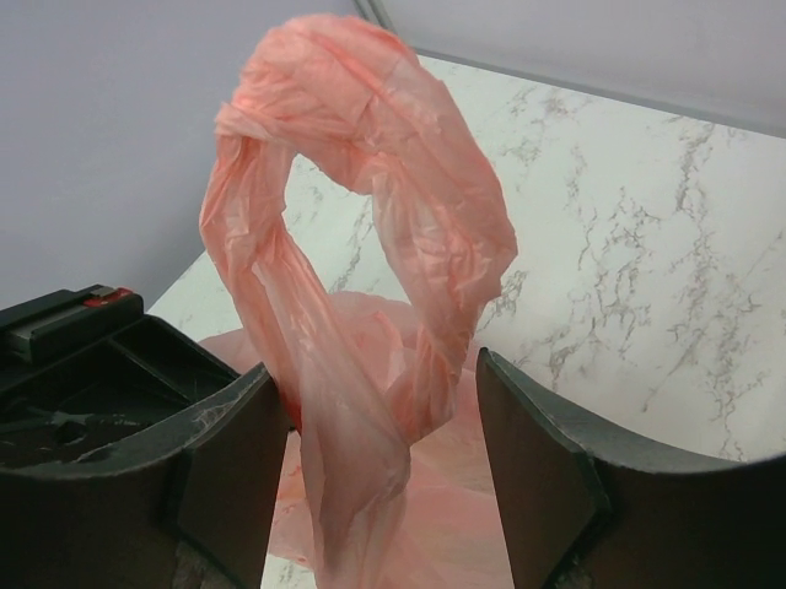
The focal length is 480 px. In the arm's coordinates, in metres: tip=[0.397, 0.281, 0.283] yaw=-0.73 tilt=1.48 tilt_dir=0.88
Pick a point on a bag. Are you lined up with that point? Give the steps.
Bag: pixel (361, 414)
Going straight down, the gripper lands at: (384, 362)
Offset right in the picture ≈ -0.001 m
Offset up in the picture ≈ -0.021 m
Picture right, in the arm's axes = (cos(yaw), sin(yaw)) = (cos(-0.73), sin(-0.73)) = (0.745, -0.667)
Picture up, in the arm's axes = (-sin(yaw), cos(yaw)) = (0.667, 0.745)
Move = offset right × picture right + offset up × picture up = -0.001 × (0.745, -0.667) + (-0.021) × (0.667, 0.745) = (-0.015, -0.015) m
Target = tip + move = (0.397, 0.281) + (-0.015, -0.015) = (0.382, 0.266) m
Distance to move = √((-0.015)² + (-0.015)²) = 0.021 m
Lined up (within 0.02 m)? 0.021 ≥ 0.02, so no
